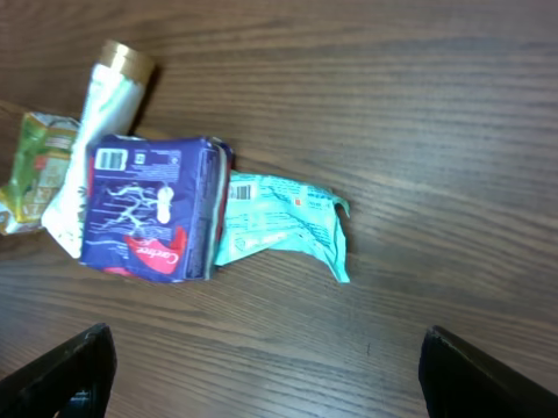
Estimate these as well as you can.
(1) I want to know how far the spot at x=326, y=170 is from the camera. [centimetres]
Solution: From where the picture was taken, the spot at x=326, y=170 is about 32.9 cm away.
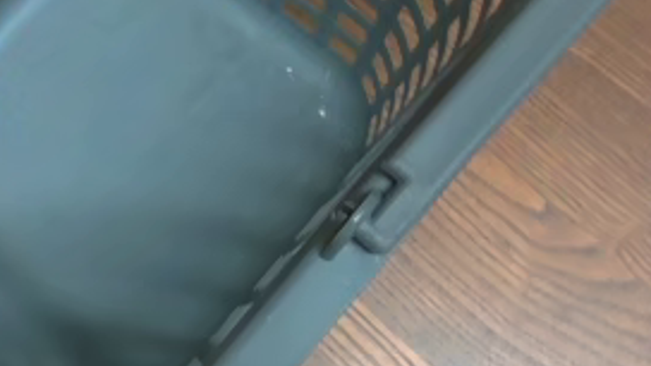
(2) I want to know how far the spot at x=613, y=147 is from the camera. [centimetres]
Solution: From where the picture was taken, the spot at x=613, y=147 is about 51.6 cm away.
